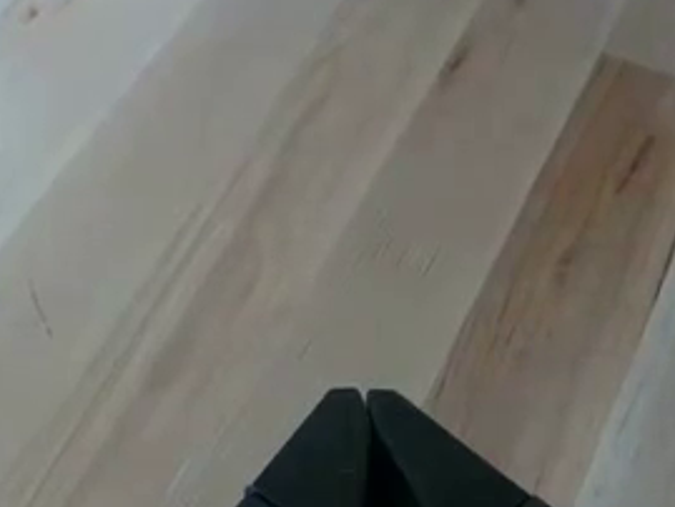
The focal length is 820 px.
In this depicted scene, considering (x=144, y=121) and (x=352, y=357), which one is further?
(x=144, y=121)

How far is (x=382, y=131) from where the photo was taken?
0.26 m

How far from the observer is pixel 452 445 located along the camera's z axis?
0.09m

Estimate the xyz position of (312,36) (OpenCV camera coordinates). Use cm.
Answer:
(-0.9, -7.4, 28.2)

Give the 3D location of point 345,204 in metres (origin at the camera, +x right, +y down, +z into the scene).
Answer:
(0.002, -0.014, 0.246)

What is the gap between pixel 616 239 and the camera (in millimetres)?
236

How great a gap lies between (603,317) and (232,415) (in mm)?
104

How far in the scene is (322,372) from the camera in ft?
0.72

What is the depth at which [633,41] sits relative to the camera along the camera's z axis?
274 mm

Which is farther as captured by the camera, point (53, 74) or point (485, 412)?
point (53, 74)

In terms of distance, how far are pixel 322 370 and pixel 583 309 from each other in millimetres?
73

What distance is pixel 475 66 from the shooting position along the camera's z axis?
272 millimetres

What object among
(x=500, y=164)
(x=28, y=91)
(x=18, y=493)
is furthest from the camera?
(x=28, y=91)

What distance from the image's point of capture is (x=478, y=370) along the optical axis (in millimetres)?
217

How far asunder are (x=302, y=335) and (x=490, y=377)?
0.171ft

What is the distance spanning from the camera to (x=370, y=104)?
26.6cm

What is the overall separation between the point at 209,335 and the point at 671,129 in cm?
15.3

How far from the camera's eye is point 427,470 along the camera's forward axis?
8.1 centimetres

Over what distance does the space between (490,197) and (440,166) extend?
0.060 ft

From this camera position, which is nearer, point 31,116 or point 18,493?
point 18,493

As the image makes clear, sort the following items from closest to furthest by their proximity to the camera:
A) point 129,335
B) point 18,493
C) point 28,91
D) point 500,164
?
point 18,493 → point 129,335 → point 500,164 → point 28,91

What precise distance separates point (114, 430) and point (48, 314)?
0.04 m

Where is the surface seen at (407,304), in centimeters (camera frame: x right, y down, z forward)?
(1.9, 1.5, 22.9)
